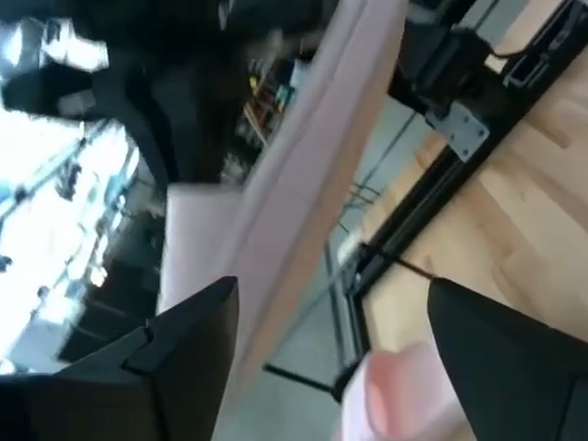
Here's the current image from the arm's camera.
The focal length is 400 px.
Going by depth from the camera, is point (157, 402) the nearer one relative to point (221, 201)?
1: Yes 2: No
1

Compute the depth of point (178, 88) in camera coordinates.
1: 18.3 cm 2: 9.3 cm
1

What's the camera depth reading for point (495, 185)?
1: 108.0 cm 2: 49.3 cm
2

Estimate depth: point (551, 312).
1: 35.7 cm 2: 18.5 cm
1

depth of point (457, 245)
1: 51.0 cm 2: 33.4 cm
1

